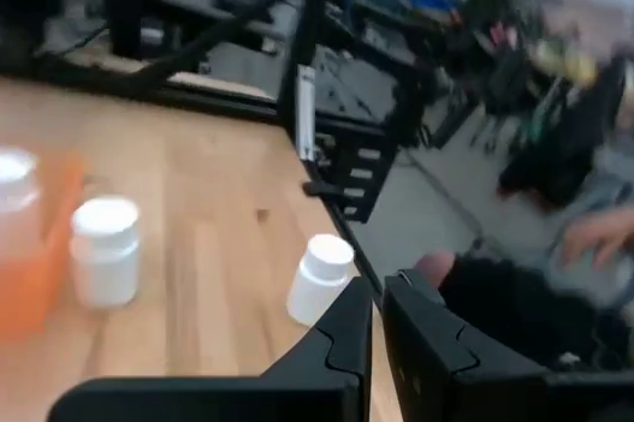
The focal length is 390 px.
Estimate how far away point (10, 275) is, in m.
0.250
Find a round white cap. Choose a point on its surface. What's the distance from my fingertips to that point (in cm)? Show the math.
Where the fingertips would meet: at (373, 288), depth ≈ 11.0 cm
Round white cap: at (327, 257), depth ≈ 29.5 cm
Ahead = object depth - fingertip depth = 29.5 - 11.0 = 18.5 cm
Right of the fingertips ≈ -1.8 cm
Down from the fingertips ≈ 0.9 cm
Total distance = sqrt(ahead^2 + right^2 + down^2) = sqrt(18.5^2 + (-1.8)^2 + 0.9^2) = 18.6 cm
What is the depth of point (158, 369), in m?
0.256
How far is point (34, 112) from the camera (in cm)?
46.1
